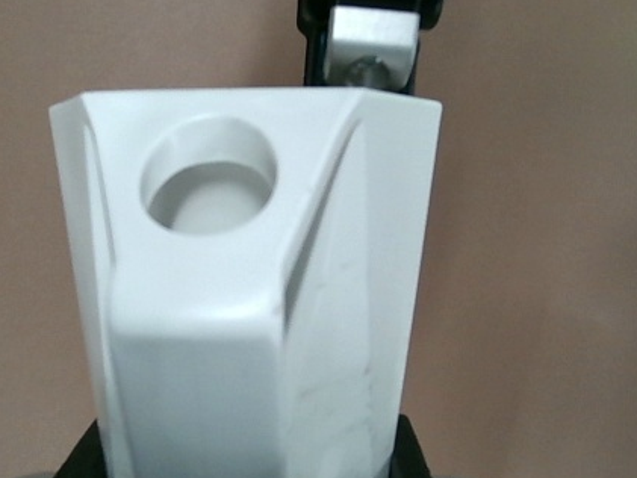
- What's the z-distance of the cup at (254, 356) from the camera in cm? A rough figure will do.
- 10 cm
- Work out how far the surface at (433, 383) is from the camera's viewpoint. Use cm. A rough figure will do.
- 52 cm
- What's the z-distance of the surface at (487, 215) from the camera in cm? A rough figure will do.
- 54 cm
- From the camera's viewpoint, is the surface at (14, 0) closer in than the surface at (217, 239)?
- no
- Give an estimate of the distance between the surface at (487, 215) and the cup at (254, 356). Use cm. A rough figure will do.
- 47 cm
